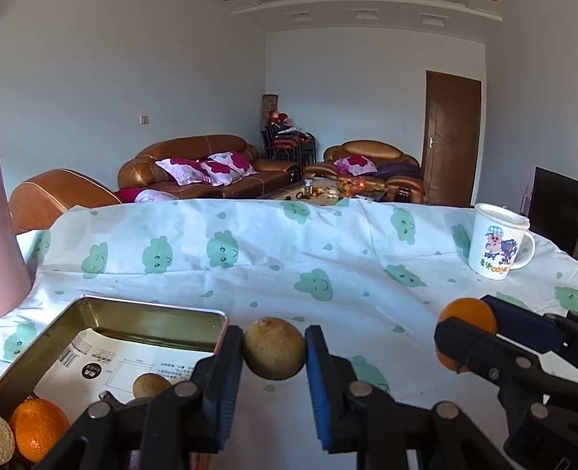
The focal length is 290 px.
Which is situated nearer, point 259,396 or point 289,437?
point 289,437

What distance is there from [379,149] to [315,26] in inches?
91.78

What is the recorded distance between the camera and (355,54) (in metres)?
3.805

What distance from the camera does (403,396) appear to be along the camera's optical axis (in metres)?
0.181

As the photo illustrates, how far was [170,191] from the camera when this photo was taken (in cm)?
209.5

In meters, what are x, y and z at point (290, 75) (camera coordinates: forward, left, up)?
(4.254, -0.054, 2.638)

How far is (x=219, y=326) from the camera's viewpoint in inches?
8.15

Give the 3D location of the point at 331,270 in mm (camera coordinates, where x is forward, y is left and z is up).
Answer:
(362, -53, -44)

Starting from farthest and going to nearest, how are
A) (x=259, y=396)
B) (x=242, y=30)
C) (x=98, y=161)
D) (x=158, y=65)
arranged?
1. (x=242, y=30)
2. (x=158, y=65)
3. (x=98, y=161)
4. (x=259, y=396)

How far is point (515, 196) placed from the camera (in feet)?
8.531

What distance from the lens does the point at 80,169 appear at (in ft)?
6.454

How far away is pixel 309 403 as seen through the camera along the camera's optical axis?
7.03 inches

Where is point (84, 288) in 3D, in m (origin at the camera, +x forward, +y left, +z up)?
(0.287, 0.251, -0.060)

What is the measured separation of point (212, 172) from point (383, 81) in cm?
302.3

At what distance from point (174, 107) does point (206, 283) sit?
316.7 centimetres

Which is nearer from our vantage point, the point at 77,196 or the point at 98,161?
the point at 77,196

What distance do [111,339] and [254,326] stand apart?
19.3 cm

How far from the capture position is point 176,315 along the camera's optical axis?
0.680 ft

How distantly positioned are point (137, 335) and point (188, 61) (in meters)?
3.584

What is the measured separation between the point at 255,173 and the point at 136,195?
1.986m

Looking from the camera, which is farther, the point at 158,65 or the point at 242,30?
the point at 242,30

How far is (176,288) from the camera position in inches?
12.38

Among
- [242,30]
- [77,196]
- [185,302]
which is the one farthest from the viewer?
[242,30]
